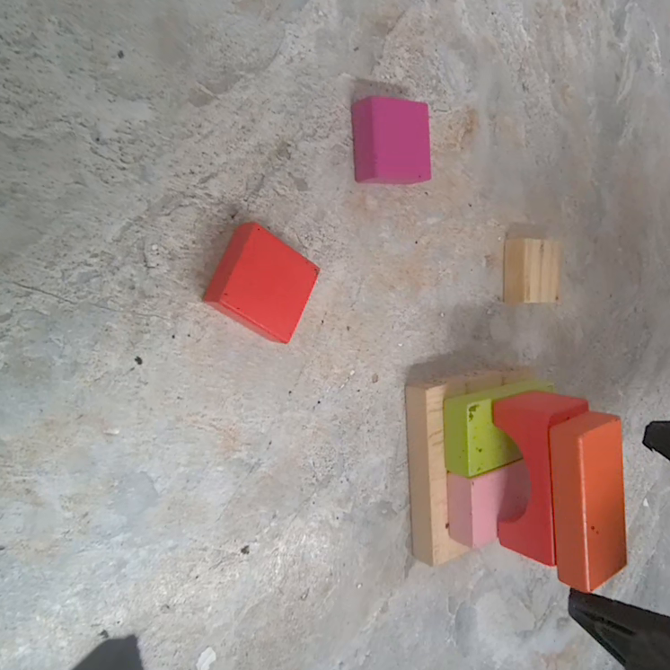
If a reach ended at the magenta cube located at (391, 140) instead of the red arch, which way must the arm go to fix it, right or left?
right
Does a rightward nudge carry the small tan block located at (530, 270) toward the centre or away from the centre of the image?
away from the centre
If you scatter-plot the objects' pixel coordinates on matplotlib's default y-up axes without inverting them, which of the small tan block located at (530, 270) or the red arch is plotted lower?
the small tan block
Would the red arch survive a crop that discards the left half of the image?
yes
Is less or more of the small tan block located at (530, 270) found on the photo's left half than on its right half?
less
